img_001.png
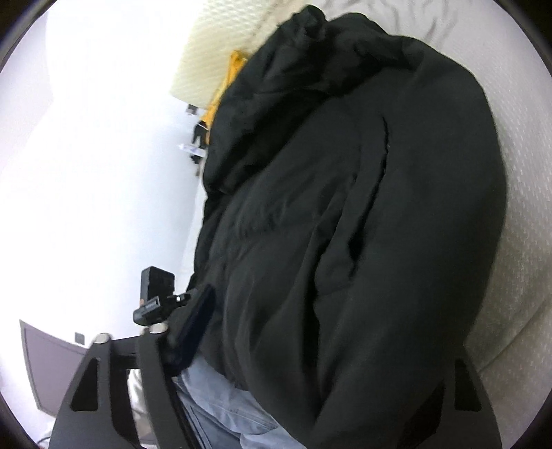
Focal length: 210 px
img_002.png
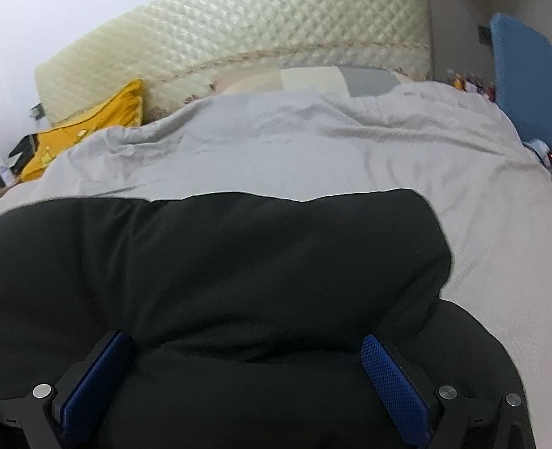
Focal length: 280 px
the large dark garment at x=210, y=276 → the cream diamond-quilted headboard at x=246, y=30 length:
97.1 cm
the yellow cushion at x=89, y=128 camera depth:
78.1 cm
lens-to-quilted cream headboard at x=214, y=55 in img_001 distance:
86.1 cm
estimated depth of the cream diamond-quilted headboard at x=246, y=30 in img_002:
77.8 cm
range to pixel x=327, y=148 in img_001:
18.5 cm
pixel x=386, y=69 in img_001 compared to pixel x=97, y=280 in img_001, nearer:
Pixel x=386, y=69 in img_001
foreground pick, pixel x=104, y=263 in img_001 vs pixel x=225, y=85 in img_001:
Pixel x=225, y=85 in img_001
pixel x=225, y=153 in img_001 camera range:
31.9 cm
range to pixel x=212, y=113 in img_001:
116.5 cm
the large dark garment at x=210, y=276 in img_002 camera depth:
10.9 cm
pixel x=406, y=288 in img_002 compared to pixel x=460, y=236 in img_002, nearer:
Pixel x=406, y=288 in img_002
